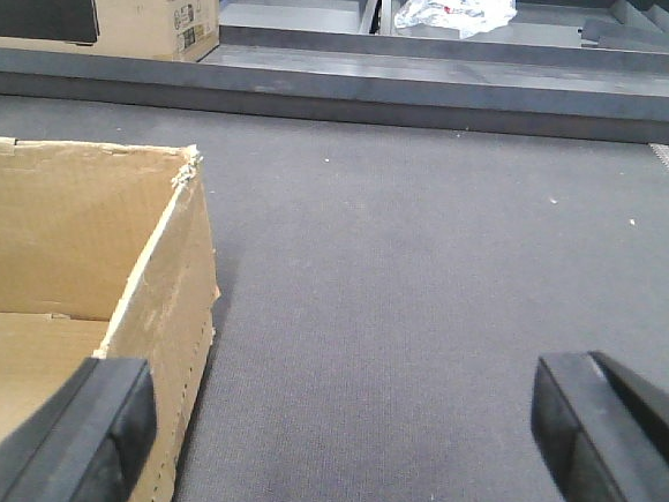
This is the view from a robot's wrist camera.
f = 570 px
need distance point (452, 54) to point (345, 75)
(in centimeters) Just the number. 32.9
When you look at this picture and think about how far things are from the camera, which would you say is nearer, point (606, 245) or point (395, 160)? point (606, 245)
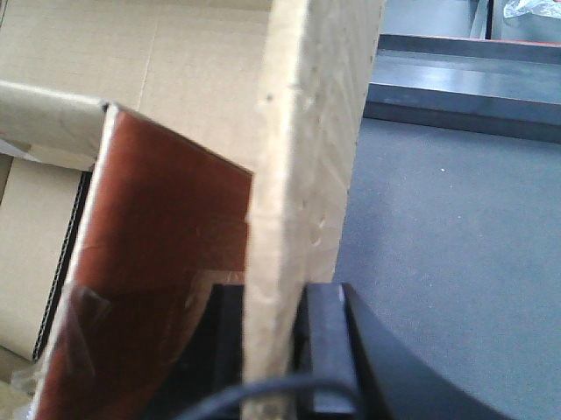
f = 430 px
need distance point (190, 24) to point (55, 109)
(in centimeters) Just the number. 20.3
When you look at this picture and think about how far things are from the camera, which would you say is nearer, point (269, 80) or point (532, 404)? point (269, 80)
